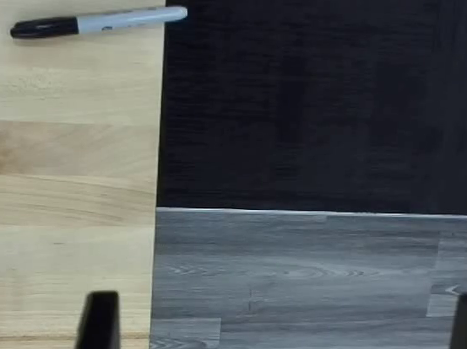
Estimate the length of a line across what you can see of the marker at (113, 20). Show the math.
Real size: about 13.7 cm
Endpoints: (10, 31), (186, 13)
Size in pixels = sqrt((186 - 10)^2 + (31 - 13)^2) = 177 px
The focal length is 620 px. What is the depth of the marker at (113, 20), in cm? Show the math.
Distance = focal length * real size / size in pixels = 620 * 13.7 / 177 = 48.0 cm
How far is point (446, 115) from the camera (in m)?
1.51
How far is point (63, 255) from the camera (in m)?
0.53
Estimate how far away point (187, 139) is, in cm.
142.4
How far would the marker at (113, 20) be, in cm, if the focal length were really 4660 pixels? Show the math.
Distance = focal length * real size / size in pixels = 4660 * 13.7 / 177 = 360.7 cm
